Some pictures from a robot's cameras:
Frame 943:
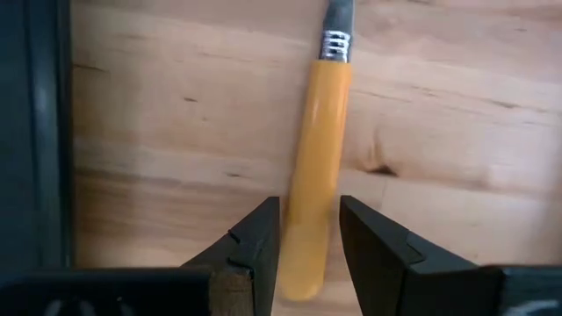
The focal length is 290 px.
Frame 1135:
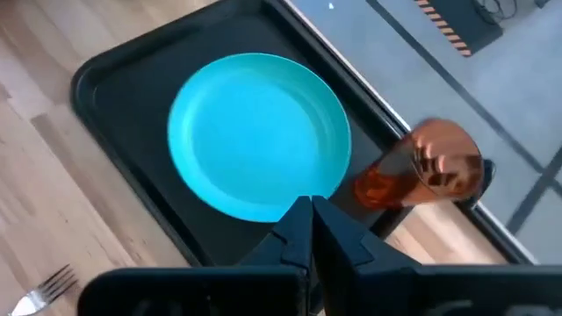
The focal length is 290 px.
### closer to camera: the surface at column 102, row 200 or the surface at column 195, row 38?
surface at column 102, row 200

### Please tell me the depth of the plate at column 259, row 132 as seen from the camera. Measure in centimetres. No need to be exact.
42

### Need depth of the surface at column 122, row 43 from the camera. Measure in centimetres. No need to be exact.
43

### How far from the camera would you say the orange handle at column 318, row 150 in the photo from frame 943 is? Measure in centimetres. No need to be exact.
11

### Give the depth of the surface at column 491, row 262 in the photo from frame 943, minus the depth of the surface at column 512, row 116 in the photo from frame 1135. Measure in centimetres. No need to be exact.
-168

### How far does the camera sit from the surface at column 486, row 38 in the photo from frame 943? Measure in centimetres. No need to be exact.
10

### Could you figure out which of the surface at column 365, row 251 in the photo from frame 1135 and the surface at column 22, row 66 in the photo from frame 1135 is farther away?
surface at column 22, row 66 in the photo from frame 1135

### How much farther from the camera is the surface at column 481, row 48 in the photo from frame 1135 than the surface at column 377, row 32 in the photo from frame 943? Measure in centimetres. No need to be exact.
184

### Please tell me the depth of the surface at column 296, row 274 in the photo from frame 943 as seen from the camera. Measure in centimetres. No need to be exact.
12

